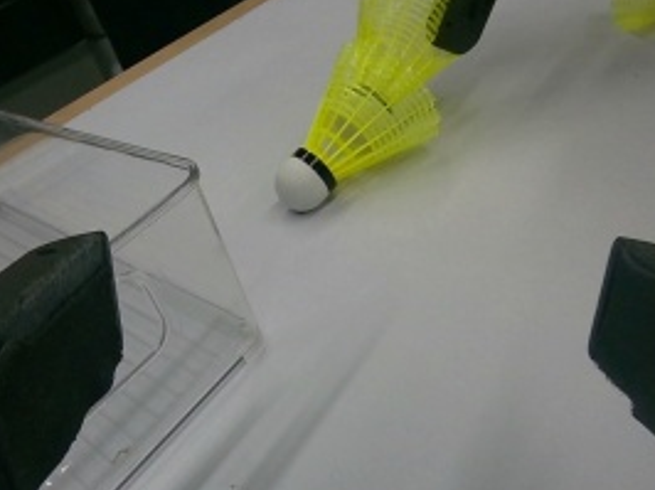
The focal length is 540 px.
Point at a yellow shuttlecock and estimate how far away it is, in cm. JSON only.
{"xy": [377, 116], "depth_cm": 26.5}
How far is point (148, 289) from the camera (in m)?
0.158
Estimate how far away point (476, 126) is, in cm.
29.6
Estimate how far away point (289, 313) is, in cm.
22.1
